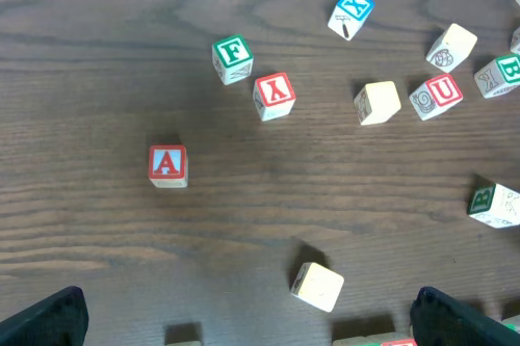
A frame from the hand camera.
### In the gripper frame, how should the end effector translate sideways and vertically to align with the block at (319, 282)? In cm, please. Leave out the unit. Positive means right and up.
[+6.0, -11.6]

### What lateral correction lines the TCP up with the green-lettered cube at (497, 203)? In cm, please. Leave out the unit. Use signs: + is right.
+22.8

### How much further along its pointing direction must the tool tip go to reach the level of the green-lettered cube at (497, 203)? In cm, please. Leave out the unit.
19.6

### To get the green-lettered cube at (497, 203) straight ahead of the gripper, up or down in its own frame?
down

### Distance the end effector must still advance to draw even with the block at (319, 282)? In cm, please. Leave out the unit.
14.1

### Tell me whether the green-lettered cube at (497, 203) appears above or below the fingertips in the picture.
above

